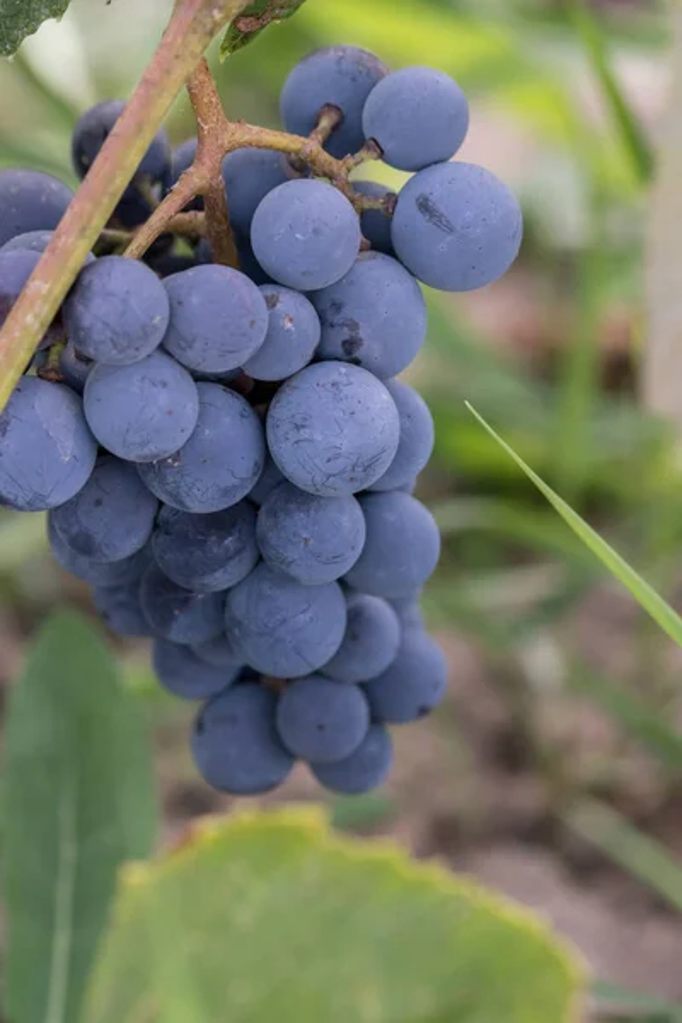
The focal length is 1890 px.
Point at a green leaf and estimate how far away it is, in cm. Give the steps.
Position in the image: (319, 936)
Edges: (115, 919), (572, 957)
Apparent size = √((572 - 115)² + (957 - 919)²) = 459 px
Actual size ≈ 5.4 cm
Depth = focal length × actual size / apparent size = 1890 × 5.4 / 459 = 22.2 cm
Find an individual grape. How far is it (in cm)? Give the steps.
Position in the image: (333, 428)
Edges: (329, 362), (336, 495)
Apparent size = √((336 - 329)² + (495 - 362)²) = 133 px
Actual size ≈ 1.6 cm
Depth = focal length × actual size / apparent size = 1890 × 1.6 / 133 = 22.7 cm
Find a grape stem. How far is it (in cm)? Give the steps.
Position in the image: (248, 138)
Edges: (135, 234), (374, 142)
Apparent size = √((374 - 135)² + (234 - 142)²) = 256 px
Actual size ≈ 3.0 cm
Depth = focal length × actual size / apparent size = 1890 × 3.0 / 256 = 22.1 cm
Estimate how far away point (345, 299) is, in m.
0.227
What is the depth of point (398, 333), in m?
0.228
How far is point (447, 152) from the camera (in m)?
0.233
